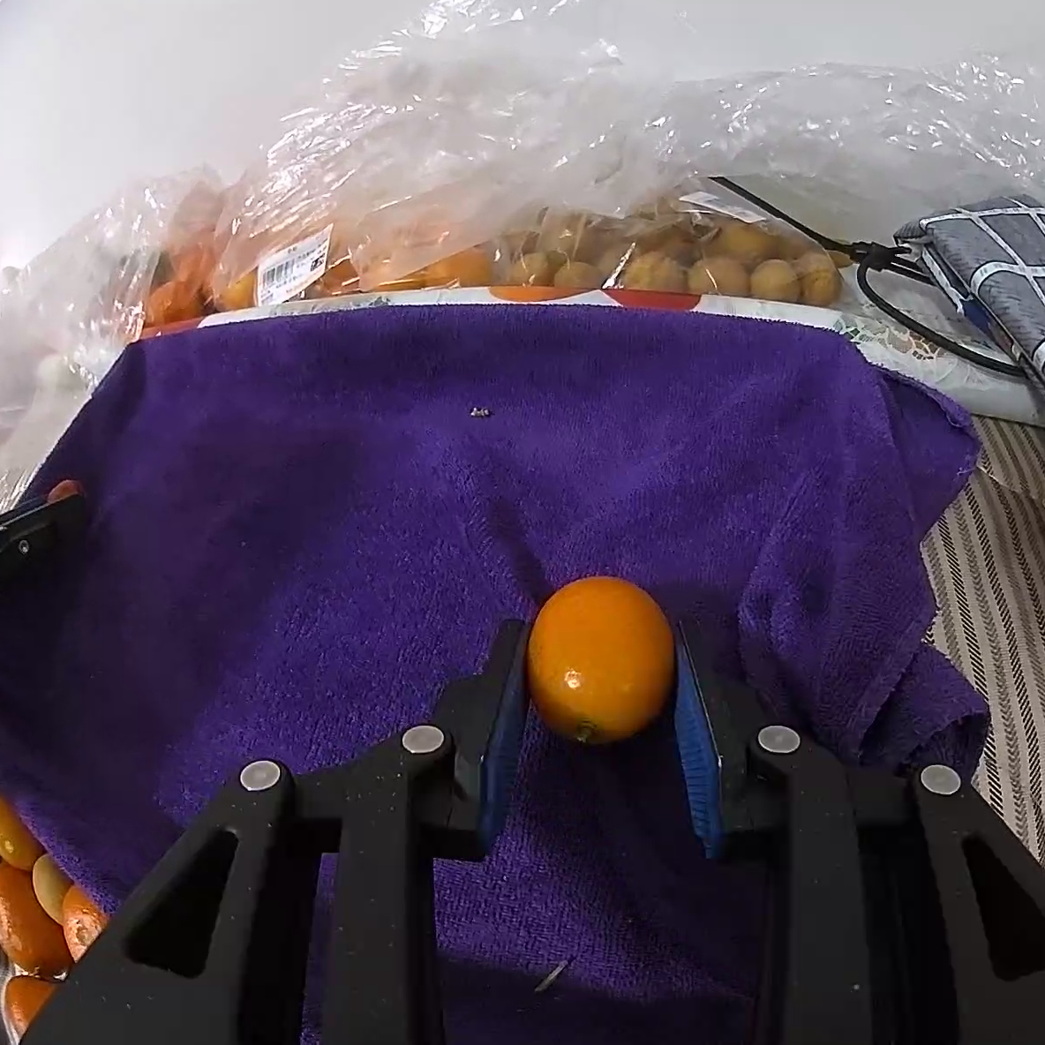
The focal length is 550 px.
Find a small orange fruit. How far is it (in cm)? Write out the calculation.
Pixel: (601, 640)
Opposite edges: (528, 659), (673, 659)
Span in the image = 673 - 528 = 145 px
Actual span ≈ 2.8 cm
Depth = focal length × actual span / span in the image = 550 × 2.8 / 145 = 10.6 cm
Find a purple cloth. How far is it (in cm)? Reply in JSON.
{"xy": [312, 540], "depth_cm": 15.5}
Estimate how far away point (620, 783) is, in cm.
10.7
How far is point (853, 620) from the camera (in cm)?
10.3
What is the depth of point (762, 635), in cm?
12.3
